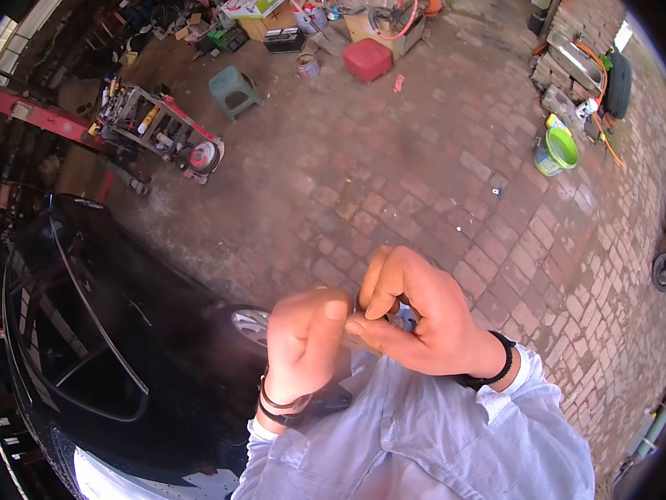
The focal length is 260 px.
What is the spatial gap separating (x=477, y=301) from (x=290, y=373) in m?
1.487

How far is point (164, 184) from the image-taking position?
73.38 inches

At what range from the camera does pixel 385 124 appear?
1.517m

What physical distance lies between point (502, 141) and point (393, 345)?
1.820 meters

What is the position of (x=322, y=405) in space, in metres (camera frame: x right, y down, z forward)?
(-0.011, 0.185, 0.265)

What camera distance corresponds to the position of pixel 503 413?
0.547ft

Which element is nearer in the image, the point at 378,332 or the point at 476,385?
the point at 378,332

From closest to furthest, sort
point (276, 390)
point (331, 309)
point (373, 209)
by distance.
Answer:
point (331, 309), point (276, 390), point (373, 209)

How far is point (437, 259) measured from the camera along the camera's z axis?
1415 mm

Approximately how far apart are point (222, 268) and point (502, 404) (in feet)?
5.738

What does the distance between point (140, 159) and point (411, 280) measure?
281.0cm

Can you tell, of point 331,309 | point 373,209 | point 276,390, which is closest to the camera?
point 331,309

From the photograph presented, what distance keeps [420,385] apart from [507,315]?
56.96 inches

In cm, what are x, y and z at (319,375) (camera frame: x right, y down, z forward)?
(-0.9, 9.5, 18.0)

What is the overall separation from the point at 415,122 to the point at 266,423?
5.633 ft

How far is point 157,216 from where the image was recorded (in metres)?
1.852

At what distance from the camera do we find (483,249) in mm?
1342

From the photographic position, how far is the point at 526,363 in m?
0.232

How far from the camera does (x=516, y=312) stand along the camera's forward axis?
1.287 metres

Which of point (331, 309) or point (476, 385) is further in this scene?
point (476, 385)

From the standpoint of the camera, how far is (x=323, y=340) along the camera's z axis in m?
0.165

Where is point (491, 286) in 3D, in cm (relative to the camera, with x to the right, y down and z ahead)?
(95.9, 21.8, 132.8)

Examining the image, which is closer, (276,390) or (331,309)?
(331,309)
